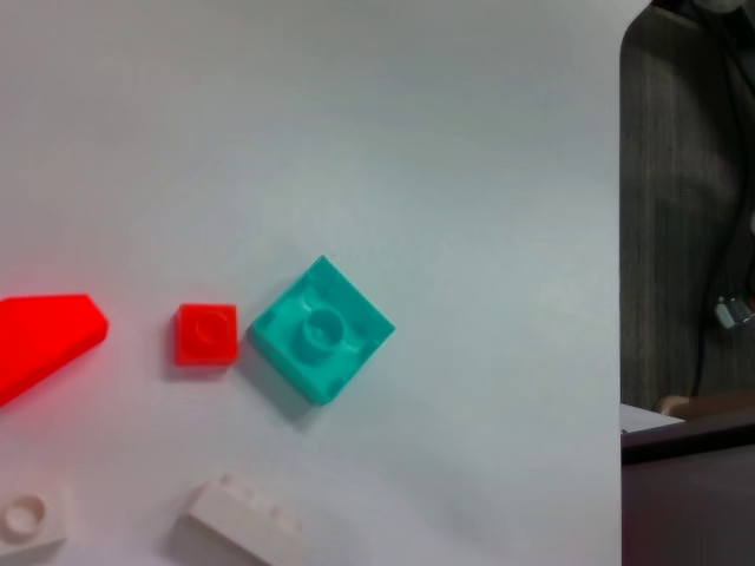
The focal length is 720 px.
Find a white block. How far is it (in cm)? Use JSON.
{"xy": [227, 506], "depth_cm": 18.6}
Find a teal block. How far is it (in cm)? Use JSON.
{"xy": [321, 330], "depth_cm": 21.7}
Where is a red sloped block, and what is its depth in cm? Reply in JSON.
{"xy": [45, 330], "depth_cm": 18.0}
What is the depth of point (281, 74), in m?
0.247
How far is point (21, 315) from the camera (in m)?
0.179
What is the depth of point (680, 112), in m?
1.601
